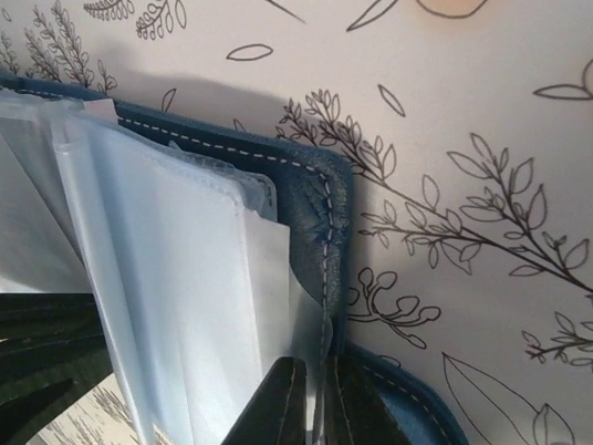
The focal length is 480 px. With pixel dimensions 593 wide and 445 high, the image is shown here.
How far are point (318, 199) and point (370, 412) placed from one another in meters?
0.035

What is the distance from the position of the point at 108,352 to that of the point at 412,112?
112mm

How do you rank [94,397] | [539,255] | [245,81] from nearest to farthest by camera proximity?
[539,255] < [245,81] < [94,397]

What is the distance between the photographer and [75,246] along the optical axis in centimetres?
14.2

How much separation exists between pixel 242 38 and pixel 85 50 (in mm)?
52

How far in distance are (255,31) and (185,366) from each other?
0.080m

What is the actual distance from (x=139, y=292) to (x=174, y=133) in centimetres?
4.2

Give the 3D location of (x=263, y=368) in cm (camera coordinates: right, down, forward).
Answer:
(-0.7, 2.9, 9.7)

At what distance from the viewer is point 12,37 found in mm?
131

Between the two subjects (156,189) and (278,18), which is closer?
(278,18)

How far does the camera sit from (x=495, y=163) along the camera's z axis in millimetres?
63

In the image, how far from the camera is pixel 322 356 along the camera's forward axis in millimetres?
95

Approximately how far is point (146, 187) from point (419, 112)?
58mm

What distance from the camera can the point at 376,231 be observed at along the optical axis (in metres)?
0.081

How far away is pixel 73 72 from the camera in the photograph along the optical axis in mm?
120

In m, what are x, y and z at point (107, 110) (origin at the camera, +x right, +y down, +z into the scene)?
(-0.043, -0.025, 0.108)

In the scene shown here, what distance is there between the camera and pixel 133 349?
132mm

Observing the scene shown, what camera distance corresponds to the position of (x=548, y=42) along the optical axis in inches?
2.11

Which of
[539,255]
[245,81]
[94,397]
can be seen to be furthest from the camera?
[94,397]

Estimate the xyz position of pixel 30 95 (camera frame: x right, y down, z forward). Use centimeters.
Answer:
(-6.9, -3.3, 12.3)

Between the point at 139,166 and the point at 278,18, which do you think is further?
the point at 139,166

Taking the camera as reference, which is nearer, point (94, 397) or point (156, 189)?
point (156, 189)

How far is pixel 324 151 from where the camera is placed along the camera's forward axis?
0.080 metres
